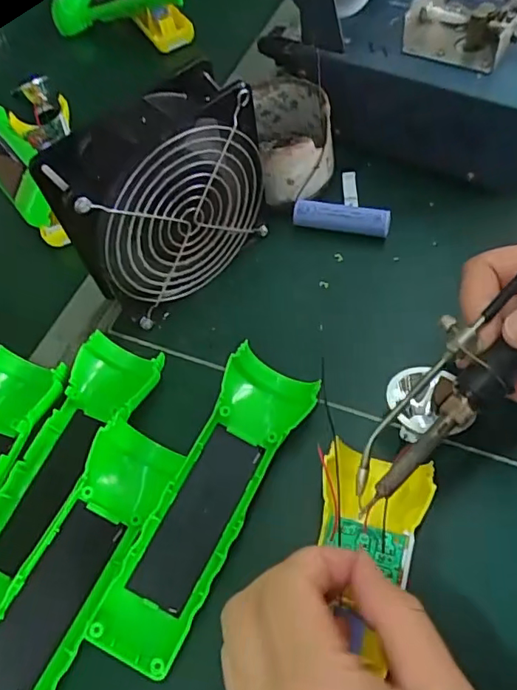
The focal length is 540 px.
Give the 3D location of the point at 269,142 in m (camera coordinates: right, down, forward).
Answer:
(0.009, -0.159, 0.420)

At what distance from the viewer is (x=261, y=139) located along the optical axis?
0.426 m

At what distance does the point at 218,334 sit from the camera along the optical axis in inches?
13.53

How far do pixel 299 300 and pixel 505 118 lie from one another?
0.167 m

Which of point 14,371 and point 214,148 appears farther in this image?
point 14,371

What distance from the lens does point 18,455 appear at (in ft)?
0.963

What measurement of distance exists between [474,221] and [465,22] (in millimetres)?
129

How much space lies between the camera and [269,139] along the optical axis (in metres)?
0.427

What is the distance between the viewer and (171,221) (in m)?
0.305

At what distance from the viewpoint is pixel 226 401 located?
0.287m

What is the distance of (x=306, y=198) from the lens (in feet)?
1.263

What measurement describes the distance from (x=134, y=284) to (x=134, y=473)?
109mm

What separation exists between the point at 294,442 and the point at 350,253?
14.4 centimetres

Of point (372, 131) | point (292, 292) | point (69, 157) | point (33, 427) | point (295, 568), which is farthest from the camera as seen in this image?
point (372, 131)

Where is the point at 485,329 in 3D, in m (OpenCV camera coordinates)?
(0.100, -0.007, 0.237)

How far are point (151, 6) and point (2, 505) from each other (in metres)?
0.490

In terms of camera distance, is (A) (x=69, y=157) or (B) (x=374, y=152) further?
(B) (x=374, y=152)

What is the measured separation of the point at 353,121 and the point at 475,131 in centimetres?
9.2

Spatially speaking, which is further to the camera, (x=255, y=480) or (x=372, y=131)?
(x=372, y=131)

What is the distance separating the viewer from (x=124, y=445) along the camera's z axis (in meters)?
0.295

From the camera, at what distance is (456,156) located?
371 mm

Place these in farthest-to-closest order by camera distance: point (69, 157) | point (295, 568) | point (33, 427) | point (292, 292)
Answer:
point (292, 292), point (33, 427), point (69, 157), point (295, 568)

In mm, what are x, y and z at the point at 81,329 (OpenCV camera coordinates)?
(-119, -11, 361)
